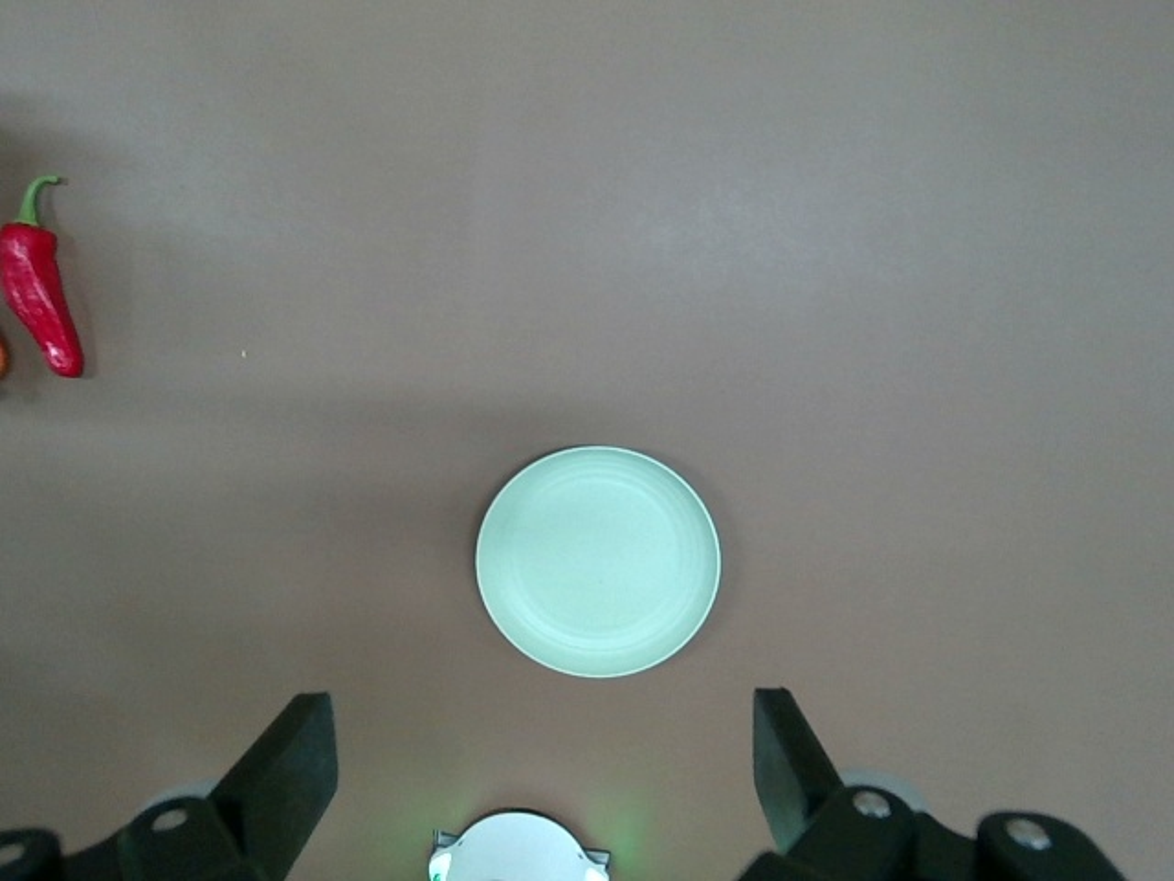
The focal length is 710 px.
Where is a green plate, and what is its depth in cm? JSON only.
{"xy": [597, 542], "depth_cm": 66.1}
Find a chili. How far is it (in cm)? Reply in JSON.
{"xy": [30, 274], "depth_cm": 59.9}
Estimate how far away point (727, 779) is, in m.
0.711
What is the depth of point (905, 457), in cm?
63.7
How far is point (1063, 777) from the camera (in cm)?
69.4
